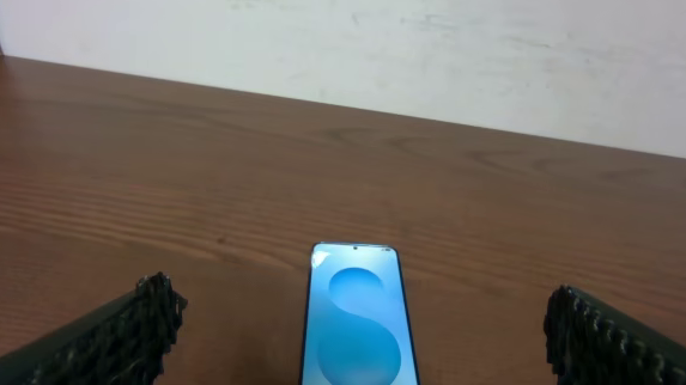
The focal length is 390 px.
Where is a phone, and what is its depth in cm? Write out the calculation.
Position in the image: (357, 336)
Endpoints: (305, 313), (407, 313)
Size in the image = 407 - 305 = 102 px
Real size ≈ 7.5 cm
Distance = focal length · real size / size in the image = 390 · 7.5 / 102 = 28.7 cm
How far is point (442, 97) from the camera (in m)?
0.599
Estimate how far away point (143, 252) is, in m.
0.312
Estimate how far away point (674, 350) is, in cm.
6.5
